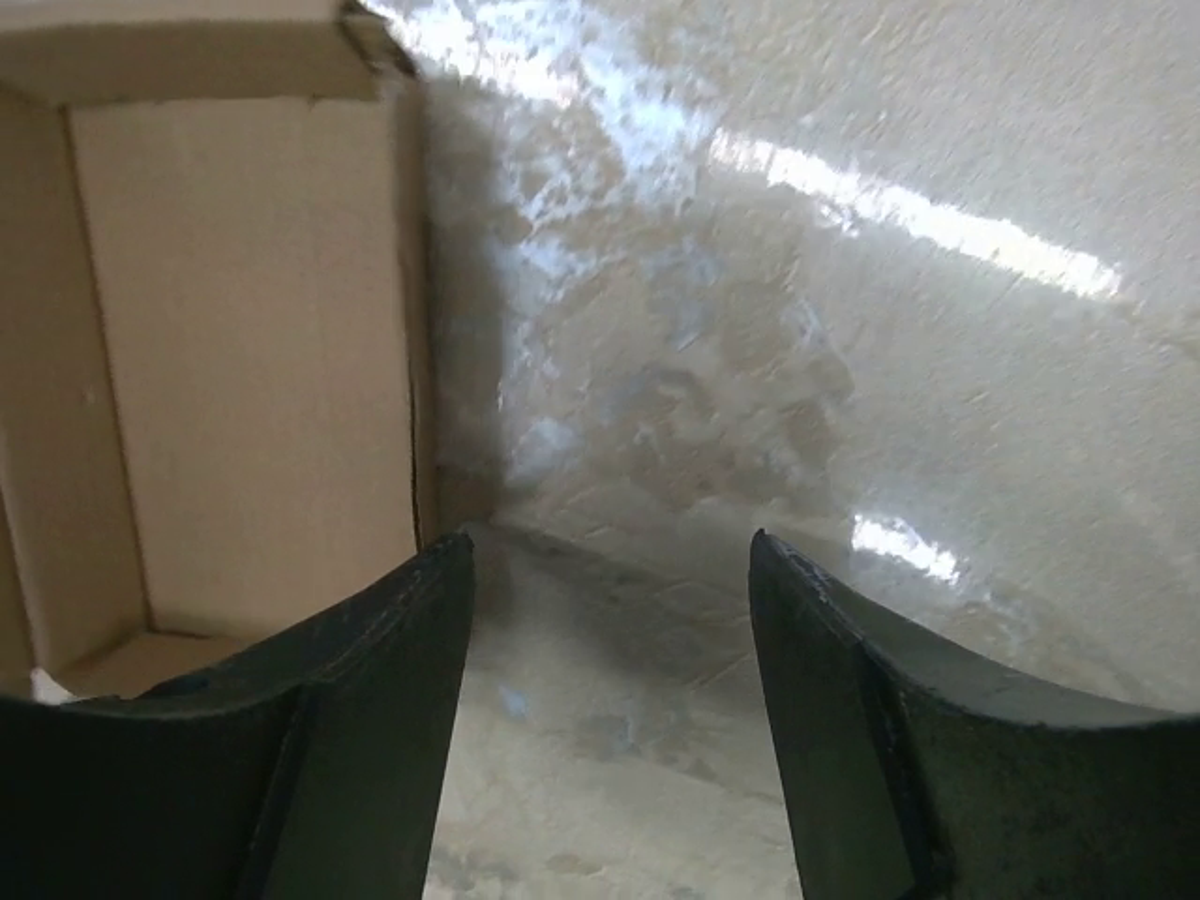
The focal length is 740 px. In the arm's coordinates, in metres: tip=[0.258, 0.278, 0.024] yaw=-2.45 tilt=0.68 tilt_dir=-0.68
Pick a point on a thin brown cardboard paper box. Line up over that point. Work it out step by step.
Thin brown cardboard paper box: at (214, 366)
Going straight down, the gripper lands at: (617, 532)
Error right in the picture ≈ -0.089 m
Error up in the picture ≈ 0.036 m
Picture right, in the arm's axes = (cos(yaw), sin(yaw)) = (cos(-2.45), sin(-2.45)) = (-0.770, -0.638)
Picture up, in the arm's axes = (-sin(yaw), cos(yaw)) = (0.638, -0.770)
Move = error right × picture right + error up × picture up = -0.089 × (-0.770, -0.638) + 0.036 × (0.638, -0.770) = (0.091, 0.029) m
Goal = tip + move = (0.258, 0.278) + (0.091, 0.029) = (0.349, 0.307) m
Length of the move = √(0.091² + 0.029²) = 0.096 m
Lined up to begin with (within 0.02 m)? 0.096 ≥ 0.02, so no
